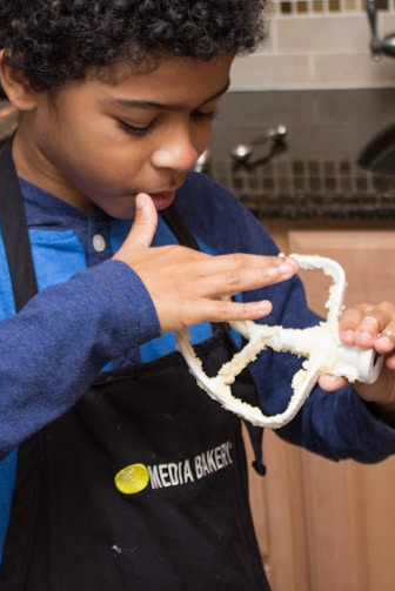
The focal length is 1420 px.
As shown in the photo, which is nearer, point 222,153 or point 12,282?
point 12,282

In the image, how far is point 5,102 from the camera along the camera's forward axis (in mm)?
2125

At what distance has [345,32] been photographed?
233 centimetres

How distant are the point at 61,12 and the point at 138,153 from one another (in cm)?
11

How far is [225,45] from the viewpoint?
102cm

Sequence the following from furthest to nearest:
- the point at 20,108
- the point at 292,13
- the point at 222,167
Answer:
1. the point at 292,13
2. the point at 222,167
3. the point at 20,108

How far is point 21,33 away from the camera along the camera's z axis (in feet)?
3.33

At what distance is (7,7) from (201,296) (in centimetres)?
27

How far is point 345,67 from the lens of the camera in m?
2.35

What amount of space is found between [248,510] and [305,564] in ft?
2.49

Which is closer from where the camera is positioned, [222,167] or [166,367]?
[166,367]

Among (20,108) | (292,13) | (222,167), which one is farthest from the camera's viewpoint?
(292,13)

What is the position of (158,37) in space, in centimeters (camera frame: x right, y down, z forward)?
(-3, -18, 98)

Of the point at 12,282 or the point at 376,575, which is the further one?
the point at 376,575

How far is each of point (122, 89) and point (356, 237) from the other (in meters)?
0.81

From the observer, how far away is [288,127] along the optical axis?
2.13m

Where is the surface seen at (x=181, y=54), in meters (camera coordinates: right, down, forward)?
(-0.01, -0.17, 1.00)

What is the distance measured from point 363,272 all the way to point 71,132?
31.5 inches

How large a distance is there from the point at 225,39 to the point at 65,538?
407mm

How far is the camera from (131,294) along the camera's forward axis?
3.08ft

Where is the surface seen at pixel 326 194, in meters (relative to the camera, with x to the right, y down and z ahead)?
(0.16, -0.12, 1.76)

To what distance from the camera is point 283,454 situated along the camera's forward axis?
1.88 metres

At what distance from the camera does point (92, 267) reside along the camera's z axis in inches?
41.7
